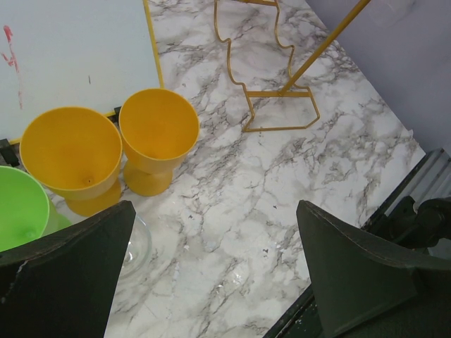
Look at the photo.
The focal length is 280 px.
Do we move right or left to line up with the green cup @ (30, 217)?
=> Pretty sure it's left.
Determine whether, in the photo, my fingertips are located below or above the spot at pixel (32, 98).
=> In the photo, the fingertips are below the spot at pixel (32, 98).
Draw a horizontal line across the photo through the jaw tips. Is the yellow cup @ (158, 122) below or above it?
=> The yellow cup @ (158, 122) appears above the jaw tips in the photo.
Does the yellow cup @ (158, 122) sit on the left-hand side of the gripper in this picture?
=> Yes.
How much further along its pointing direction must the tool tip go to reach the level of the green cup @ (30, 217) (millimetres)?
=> It's 73 mm.
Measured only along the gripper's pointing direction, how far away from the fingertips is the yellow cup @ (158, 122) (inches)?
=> Something like 7.4 in.
